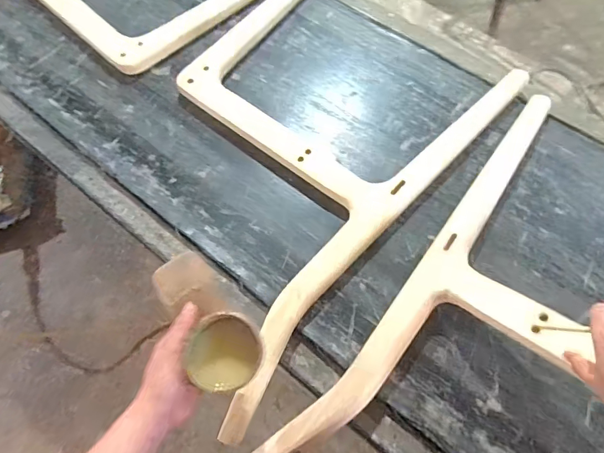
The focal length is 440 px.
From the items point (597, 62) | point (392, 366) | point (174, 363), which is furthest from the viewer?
point (597, 62)

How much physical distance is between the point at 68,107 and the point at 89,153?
123 millimetres

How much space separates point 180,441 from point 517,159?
1.06 m

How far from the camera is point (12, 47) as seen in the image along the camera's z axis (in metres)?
0.90

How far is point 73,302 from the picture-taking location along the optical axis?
1.46 metres

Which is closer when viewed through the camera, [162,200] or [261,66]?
[162,200]

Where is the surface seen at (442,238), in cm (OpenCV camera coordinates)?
(21.3, 1.7, 65.2)

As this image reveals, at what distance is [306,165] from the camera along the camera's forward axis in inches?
28.58

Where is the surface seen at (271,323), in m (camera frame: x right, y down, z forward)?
(-0.041, 0.133, 0.619)

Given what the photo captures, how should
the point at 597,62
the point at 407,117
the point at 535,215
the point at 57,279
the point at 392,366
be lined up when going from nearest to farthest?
the point at 392,366 → the point at 535,215 → the point at 407,117 → the point at 57,279 → the point at 597,62

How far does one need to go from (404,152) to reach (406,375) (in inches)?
14.39

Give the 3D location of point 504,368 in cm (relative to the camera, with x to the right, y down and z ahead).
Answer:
(28.3, 19.7, 60.4)

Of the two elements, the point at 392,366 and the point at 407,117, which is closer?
the point at 392,366

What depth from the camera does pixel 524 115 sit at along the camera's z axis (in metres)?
0.74

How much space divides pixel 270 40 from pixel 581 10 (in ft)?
5.46

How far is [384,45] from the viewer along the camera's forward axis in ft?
2.83

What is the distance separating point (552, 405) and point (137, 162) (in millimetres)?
738

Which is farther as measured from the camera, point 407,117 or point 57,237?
point 57,237

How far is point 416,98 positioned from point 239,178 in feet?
1.18

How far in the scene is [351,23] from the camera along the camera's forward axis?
2.925ft

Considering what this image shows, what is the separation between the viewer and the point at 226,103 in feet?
2.62

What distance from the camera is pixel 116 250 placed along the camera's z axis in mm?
1518

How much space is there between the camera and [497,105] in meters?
0.76
